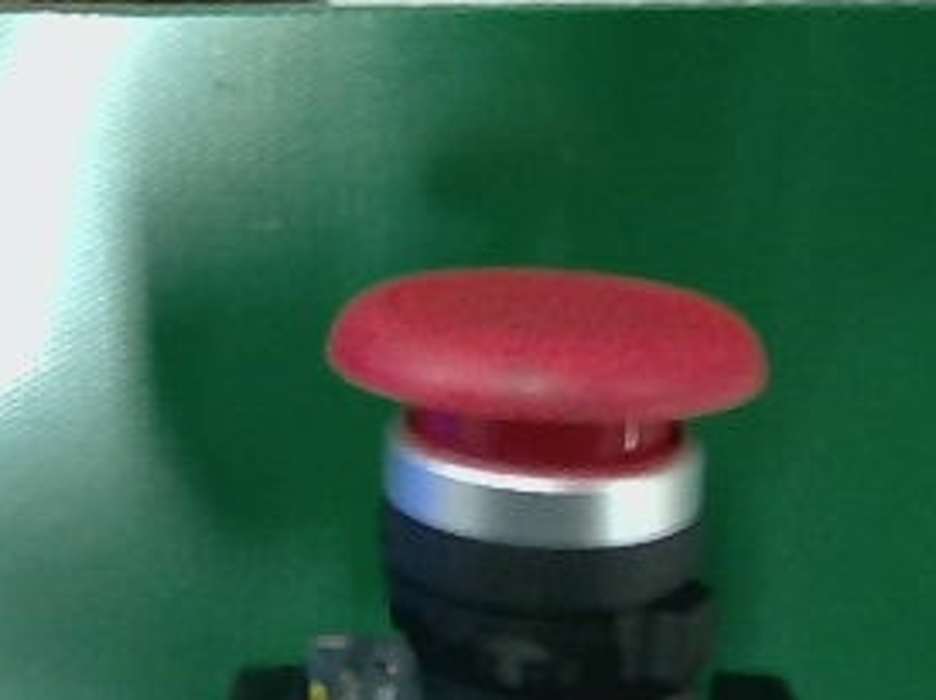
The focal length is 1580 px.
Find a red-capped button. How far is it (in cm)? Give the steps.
Position in the image: (479, 343)
Opposite edges: (329, 350), (759, 344)
Size in the image = sqrt((759 - 329)**2 + (350 - 344)**2) = 430 px
Physical size ~ 4.1 cm
Distance from the camera = focal length * physical size / size in the image = 1580 * 4.1 / 430 = 15.1 cm
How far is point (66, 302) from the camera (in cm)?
18.7
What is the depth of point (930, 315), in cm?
19.3
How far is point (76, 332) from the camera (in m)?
0.188
